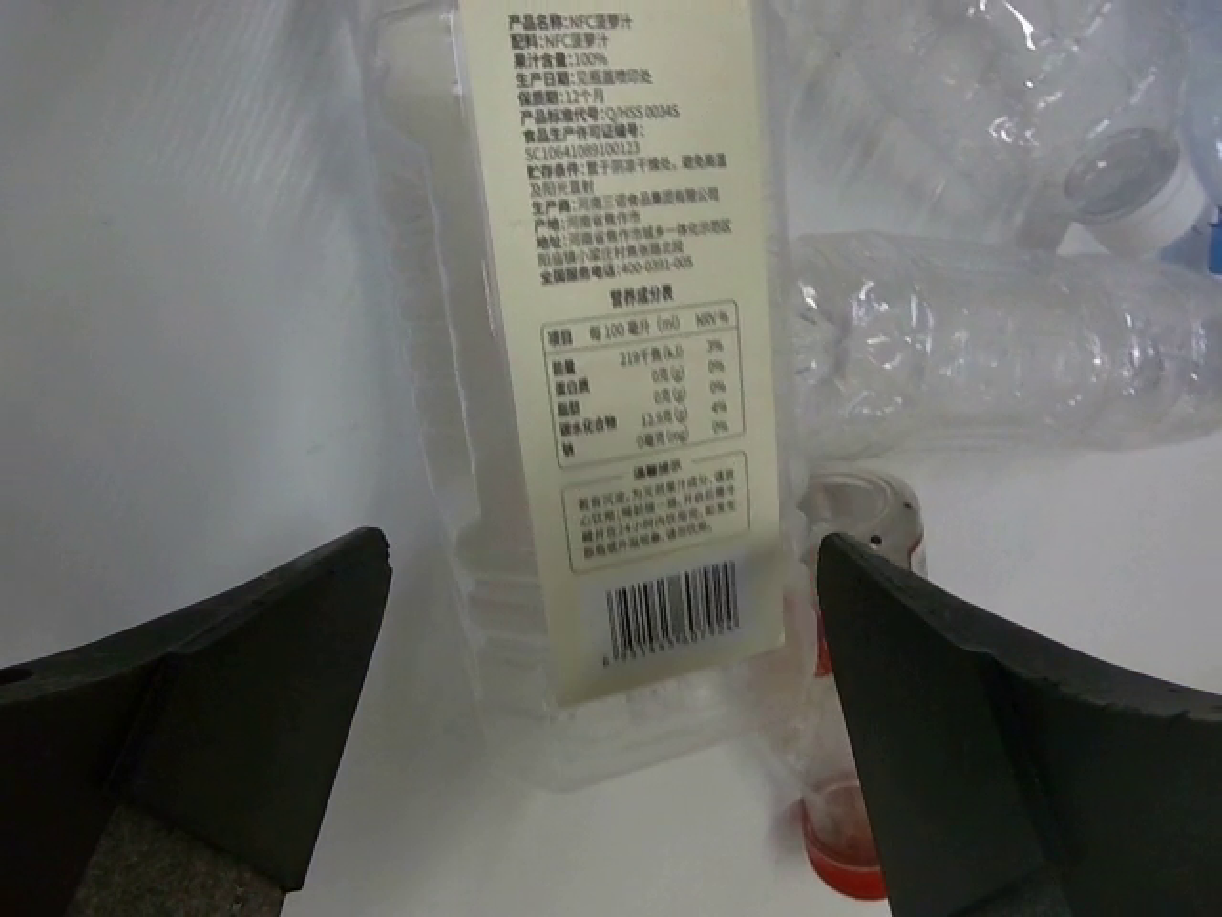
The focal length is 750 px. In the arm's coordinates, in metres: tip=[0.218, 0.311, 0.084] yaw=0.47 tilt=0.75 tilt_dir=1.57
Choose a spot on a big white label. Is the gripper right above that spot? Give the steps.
Big white label: pixel (631, 327)
Where the gripper would land: (598, 549)
Gap right in the picture ≈ 0.003 m
Gap up in the picture ≈ 0.044 m
Picture right, in the arm's axes = (cos(yaw), sin(yaw)) = (cos(0.47), sin(0.47)) = (0.892, 0.453)
Picture up, in the arm's axes = (-sin(yaw), cos(yaw)) = (-0.453, 0.892)
Move = gap right * picture right + gap up * picture up = 0.003 * (0.892, 0.453) + 0.044 * (-0.453, 0.892) = (-0.017, 0.041) m
Goal = tip + move = (0.218, 0.311) + (-0.017, 0.041) = (0.201, 0.352) m
Distance to move = sqrt((-0.017)^2 + 0.041^2) = 0.044 m
Lined up (within 0.02 m)? 0.044 >= 0.02, so no
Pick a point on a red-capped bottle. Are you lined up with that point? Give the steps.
Red-capped bottle: pixel (841, 841)
Where the gripper would land: (598, 549)
Gap right in the picture ≈ 0.105 m
Gap up in the picture ≈ -0.136 m
Picture right, in the arm's axes = (cos(yaw), sin(yaw)) = (cos(0.47), sin(0.47)) = (0.892, 0.453)
Picture up, in the arm's axes = (-sin(yaw), cos(yaw)) = (-0.453, 0.892)
Move = gap right * picture right + gap up * picture up = 0.105 * (0.892, 0.453) + (-0.136) * (-0.453, 0.892) = (0.155, -0.074) m
Goal = tip + move = (0.218, 0.311) + (0.155, -0.074) = (0.373, 0.237) m
Distance to move = sqrt(0.155^2 + (-0.074)^2) = 0.172 m
Lined up (within 0.02 m)? 0.172 >= 0.02, so no
